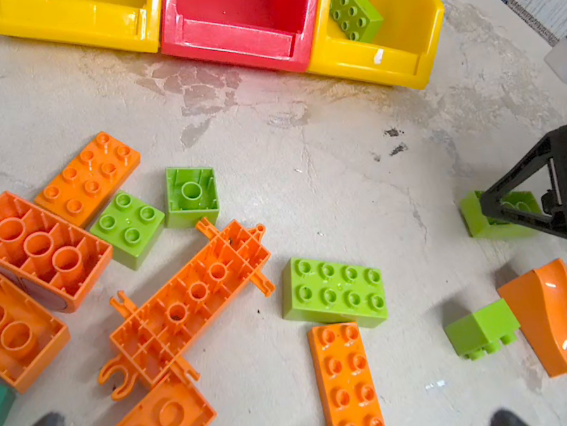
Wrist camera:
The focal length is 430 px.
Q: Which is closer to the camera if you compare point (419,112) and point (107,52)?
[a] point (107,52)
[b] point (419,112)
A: [a]
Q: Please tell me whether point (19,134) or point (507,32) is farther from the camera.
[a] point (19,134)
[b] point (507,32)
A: [b]
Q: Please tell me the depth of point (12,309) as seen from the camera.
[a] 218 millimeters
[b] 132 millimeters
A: [a]
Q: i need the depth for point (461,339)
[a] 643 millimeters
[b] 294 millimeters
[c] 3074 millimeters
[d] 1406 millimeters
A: [b]
